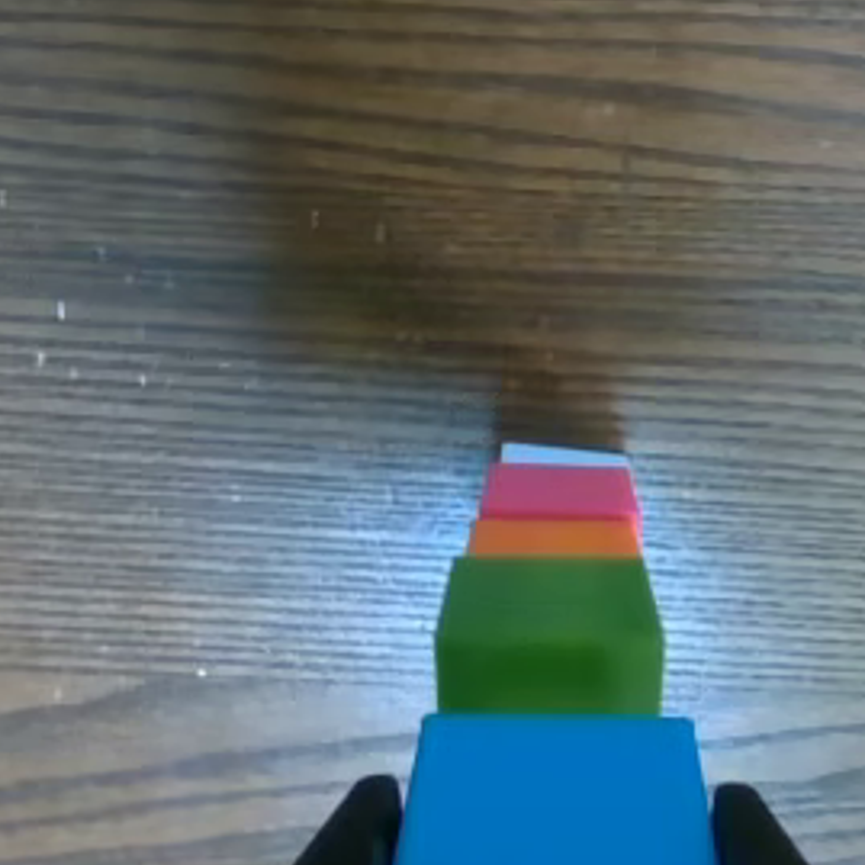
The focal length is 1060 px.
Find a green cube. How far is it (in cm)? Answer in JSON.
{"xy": [548, 641], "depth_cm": 12.4}
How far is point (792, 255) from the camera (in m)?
0.21
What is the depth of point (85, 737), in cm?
23.5
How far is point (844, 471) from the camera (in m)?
0.22
